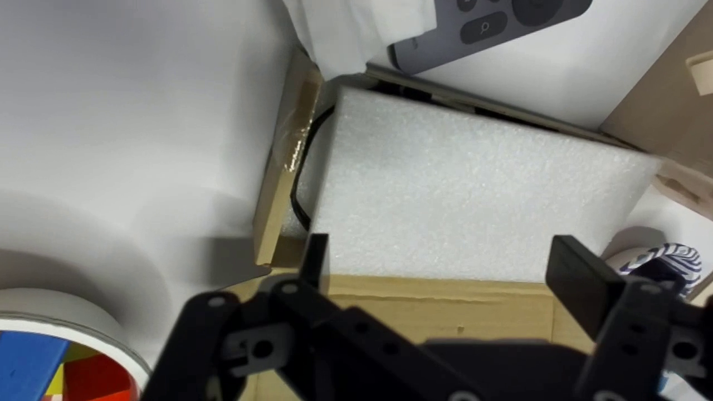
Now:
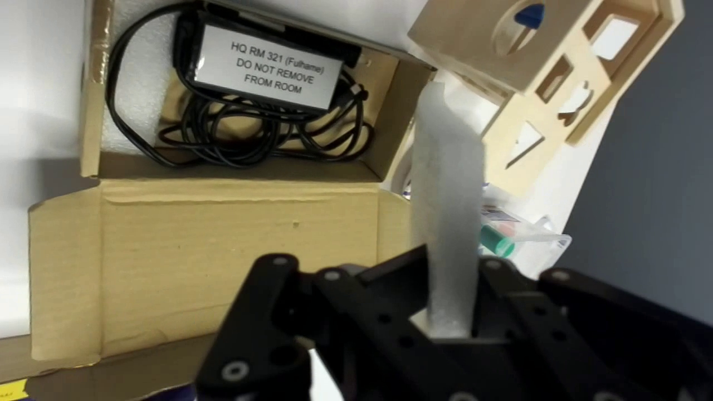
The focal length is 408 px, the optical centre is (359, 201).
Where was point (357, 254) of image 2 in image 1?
hidden
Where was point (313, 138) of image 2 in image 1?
hidden
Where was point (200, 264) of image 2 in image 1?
hidden
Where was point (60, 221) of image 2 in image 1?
hidden
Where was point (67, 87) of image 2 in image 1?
[253, 170]
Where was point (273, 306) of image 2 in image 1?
on the gripper
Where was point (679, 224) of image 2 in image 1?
out of view
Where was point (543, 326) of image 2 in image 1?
on the gripper
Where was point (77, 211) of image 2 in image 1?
hidden
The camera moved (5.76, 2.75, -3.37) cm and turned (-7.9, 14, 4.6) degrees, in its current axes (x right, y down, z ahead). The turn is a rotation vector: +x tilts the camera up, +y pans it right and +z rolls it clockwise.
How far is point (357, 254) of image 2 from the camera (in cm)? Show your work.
In image 1: hidden, so can't triangulate
Depth: about 39.3 cm
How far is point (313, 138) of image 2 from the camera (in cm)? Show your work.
In image 1: hidden, so can't triangulate
Depth: about 37.1 cm
